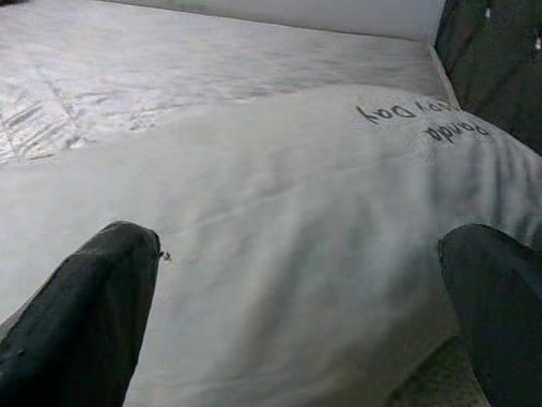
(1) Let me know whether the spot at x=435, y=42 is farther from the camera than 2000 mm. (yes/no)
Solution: no
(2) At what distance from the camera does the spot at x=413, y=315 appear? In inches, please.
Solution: 10.7
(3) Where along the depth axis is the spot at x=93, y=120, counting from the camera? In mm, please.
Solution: 705
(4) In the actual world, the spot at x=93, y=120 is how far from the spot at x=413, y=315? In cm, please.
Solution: 60.7
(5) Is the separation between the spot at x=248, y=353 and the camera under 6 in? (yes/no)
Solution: no
